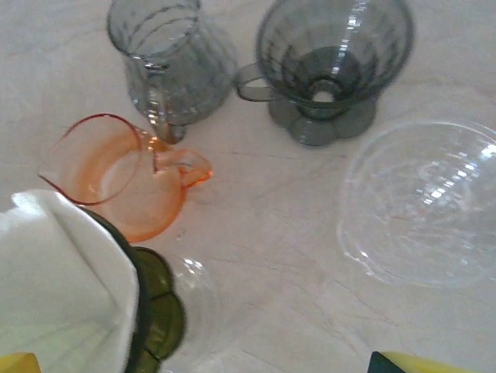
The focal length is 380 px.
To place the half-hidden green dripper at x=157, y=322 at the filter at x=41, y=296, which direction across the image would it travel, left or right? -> left
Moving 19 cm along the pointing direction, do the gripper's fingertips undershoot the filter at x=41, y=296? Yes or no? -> no
